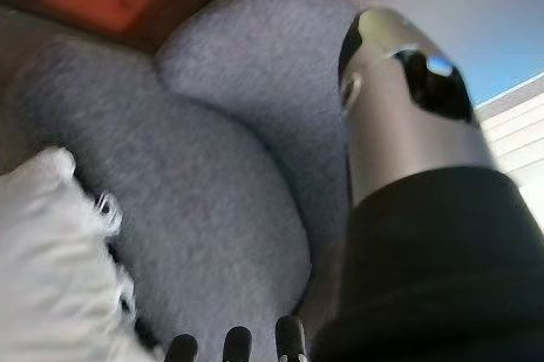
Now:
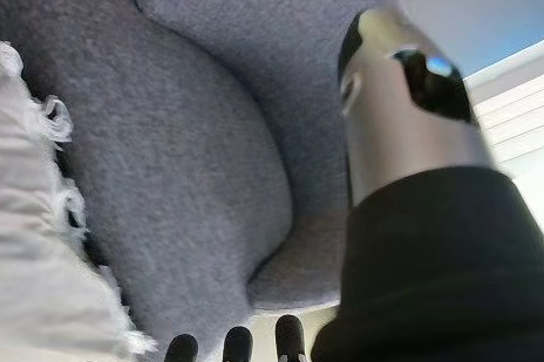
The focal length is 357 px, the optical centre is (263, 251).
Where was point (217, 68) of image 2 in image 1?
[233, 126]
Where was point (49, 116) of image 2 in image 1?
[102, 212]
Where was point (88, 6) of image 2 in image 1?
[126, 97]
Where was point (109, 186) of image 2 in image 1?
[159, 273]
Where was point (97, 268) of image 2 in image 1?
[152, 352]
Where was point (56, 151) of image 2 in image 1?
[109, 245]
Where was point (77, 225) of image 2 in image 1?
[130, 311]
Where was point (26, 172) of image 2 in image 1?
[88, 275]
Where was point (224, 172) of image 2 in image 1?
[253, 235]
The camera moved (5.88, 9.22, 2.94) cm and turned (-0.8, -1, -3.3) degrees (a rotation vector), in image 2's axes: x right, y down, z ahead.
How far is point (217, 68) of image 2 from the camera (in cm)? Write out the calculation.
Same point in image 1: (233, 126)
Lens distortion: small
Corrected for the turn = (233, 126) rotated by (0.8, 1, 3.3) degrees = (247, 119)
Disparity in y = 119 − 68 = 51 px
Pixels from centre = 119 − 251 = -132 px
Depth = (focal length × move down − pixels from centre × move ahead) ÷ disparity = (357 × 9.22 − (-132) × 2.94) ÷ 51 = (3291.54 − (-388.08)) ÷ 51 = 3679.62 ÷ 51 = 72.1 cm
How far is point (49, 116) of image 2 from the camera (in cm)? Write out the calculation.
Same point in image 1: (102, 212)
Lens distortion: small
Corrected for the turn = (102, 212) rotated by (0.8, 1, 3.3) degrees = (112, 198)
Disparity in y = 198 − 116 = 82 px
Pixels from centre = 198 − 251 = -53 px
Depth = (focal length × move down − pixels from centre × move ahead) ÷ disparity = (357 × 9.22 − (-53) × 2.94) ÷ 82 = (3291.54 − (-155.82)) ÷ 82 = 3447.36 ÷ 82 = 42.0 cm
